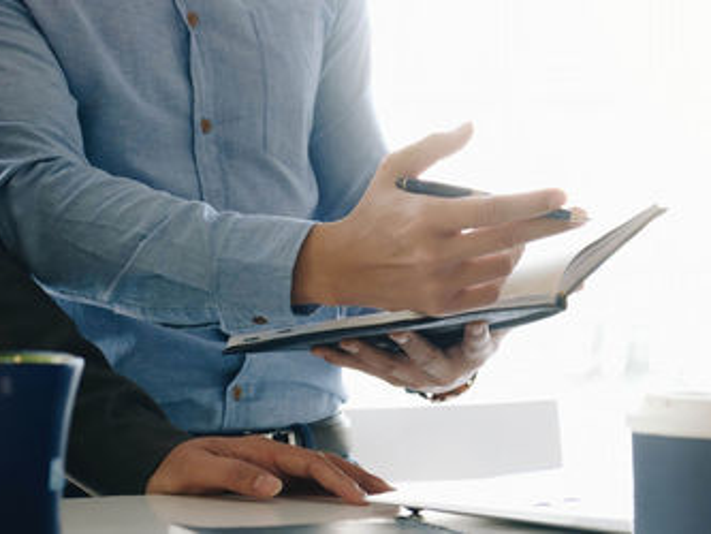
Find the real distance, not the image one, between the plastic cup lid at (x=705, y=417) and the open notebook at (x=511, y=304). ~26.9 centimeters
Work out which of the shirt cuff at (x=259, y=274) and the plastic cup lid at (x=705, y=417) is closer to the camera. the plastic cup lid
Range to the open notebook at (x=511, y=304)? ~116.4 centimeters
